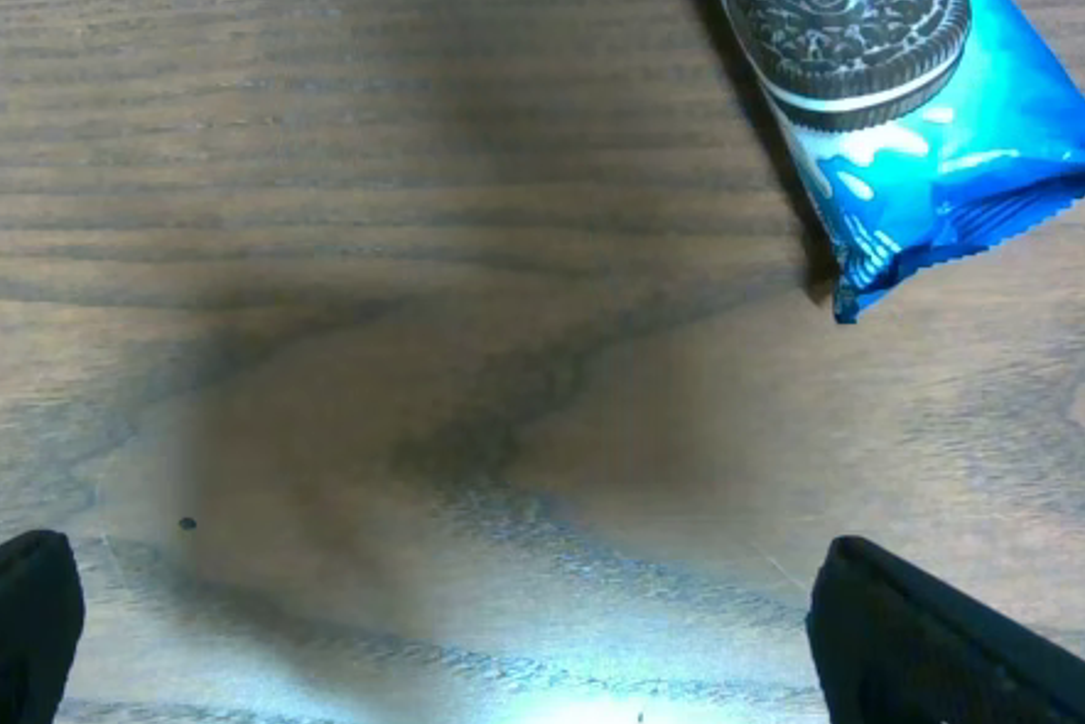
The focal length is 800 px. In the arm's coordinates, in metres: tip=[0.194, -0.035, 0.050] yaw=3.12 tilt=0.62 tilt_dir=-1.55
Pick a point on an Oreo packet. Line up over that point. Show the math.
Oreo packet: at (953, 138)
Where the gripper would land: (445, 519)
Offset right in the picture ≈ 0.083 m
Offset up in the picture ≈ 0.064 m
Picture right, in the arm's axes = (cos(yaw), sin(yaw)) = (cos(3.12), sin(3.12)) = (-1.000, 0.022)
Picture up, in the arm's axes = (-sin(yaw), cos(yaw)) = (-0.022, -1.000)
Move = offset right × picture right + offset up × picture up = 0.083 × (-1.000, 0.022) + 0.064 × (-0.022, -1.000) = (-0.084, -0.062) m
Target = tip + move = (0.194, -0.035) + (-0.084, -0.062) = (0.110, -0.097) m
Distance to move = √((-0.084)² + (-0.062)²) = 0.104 m
Lined up before the move (within 0.02 m)? 0.104 ≥ 0.02, so no
